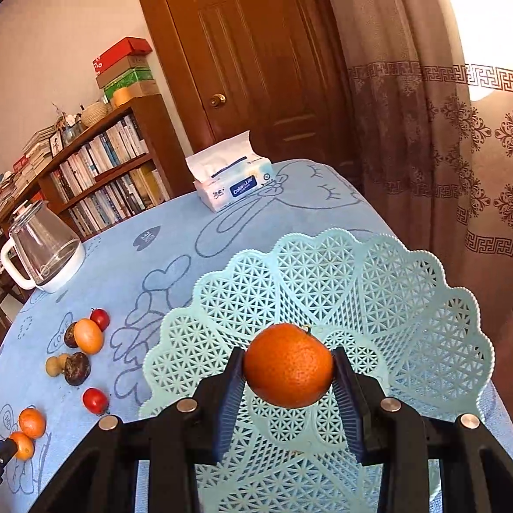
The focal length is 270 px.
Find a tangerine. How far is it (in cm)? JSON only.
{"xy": [288, 366], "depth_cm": 10.3}
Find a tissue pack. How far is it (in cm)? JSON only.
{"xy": [227, 168], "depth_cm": 42.7}
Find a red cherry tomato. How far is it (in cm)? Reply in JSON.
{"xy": [95, 400], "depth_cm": 19.3}
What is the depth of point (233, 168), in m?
0.424
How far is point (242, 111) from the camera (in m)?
1.014
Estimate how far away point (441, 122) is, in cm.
59.8
